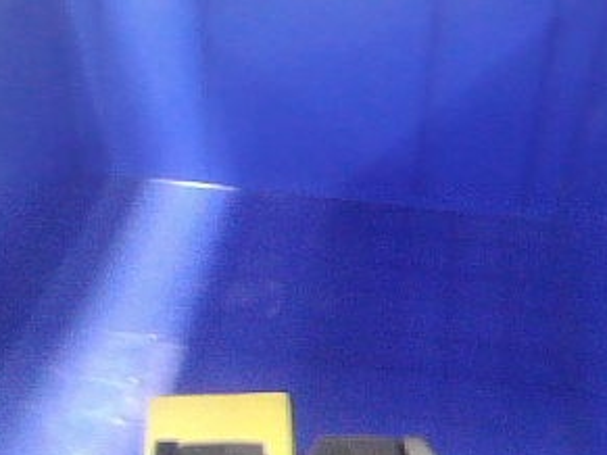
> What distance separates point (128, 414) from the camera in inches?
~19.2 inches
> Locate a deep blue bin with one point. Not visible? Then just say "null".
(418, 57)
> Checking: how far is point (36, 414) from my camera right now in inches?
~19.2 inches
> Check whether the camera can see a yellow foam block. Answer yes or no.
yes
